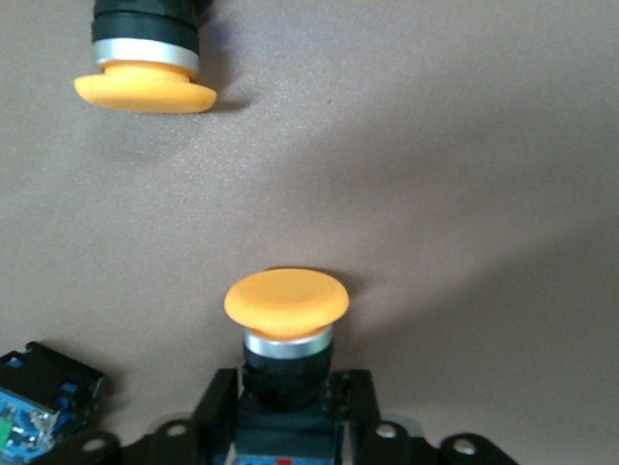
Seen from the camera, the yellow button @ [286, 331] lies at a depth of 13.2 centimeters.
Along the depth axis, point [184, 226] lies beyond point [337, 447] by 2.7 centimeters.
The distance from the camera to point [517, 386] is 15.6 centimeters.
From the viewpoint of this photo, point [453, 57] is 13.8 centimeters away.
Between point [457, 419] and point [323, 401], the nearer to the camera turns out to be point [323, 401].
